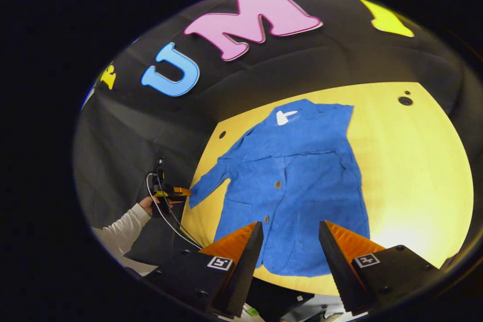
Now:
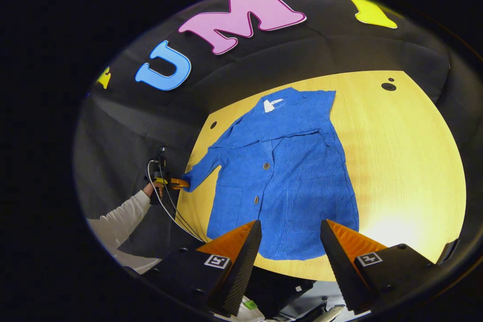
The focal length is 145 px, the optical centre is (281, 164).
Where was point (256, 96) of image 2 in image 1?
[269, 106]
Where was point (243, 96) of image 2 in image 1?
[255, 105]
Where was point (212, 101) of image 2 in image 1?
[222, 109]
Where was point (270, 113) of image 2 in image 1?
[283, 127]
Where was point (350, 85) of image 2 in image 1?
[366, 98]
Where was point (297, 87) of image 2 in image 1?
[312, 98]
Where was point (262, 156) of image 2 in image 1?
[274, 173]
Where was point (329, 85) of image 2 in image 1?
[346, 98]
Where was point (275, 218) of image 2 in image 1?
[285, 238]
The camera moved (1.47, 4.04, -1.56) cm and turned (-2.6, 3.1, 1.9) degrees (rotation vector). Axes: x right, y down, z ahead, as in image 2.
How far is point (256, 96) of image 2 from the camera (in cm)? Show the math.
Same point in image 1: (269, 106)
Lens distortion: too large to triangulate
Depth by eye: about 64.0 cm
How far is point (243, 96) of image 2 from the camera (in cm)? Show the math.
Same point in image 1: (255, 105)
Lens distortion: too large to triangulate
Depth by eye: about 66.0 cm
